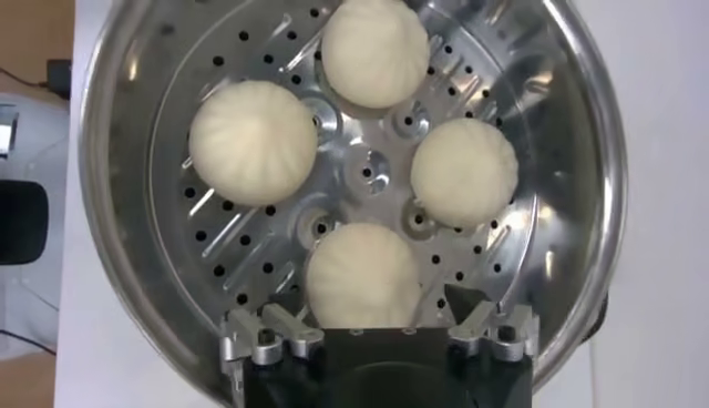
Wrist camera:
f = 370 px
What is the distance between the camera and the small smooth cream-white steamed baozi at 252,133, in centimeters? Looks like 20.3 cm.
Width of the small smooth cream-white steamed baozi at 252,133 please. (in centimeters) Around 7.3 cm, I'd say.
